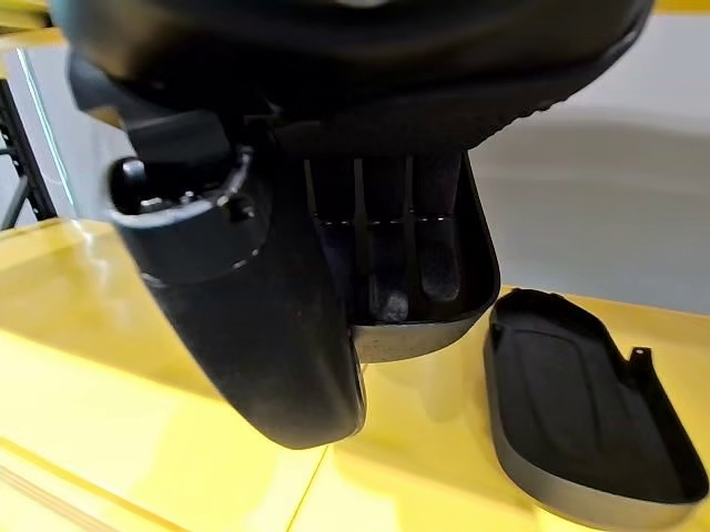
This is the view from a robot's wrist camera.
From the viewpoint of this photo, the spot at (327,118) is 5.8 cm away.
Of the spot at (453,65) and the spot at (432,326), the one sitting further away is the spot at (432,326).
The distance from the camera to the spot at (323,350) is 7.0 cm.
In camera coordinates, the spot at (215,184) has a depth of 5.5 cm.
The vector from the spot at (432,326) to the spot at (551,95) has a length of 5.7 cm.
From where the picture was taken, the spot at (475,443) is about 24.0 cm away.
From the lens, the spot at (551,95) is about 5.4 cm away.
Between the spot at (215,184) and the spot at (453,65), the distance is 4.1 cm.
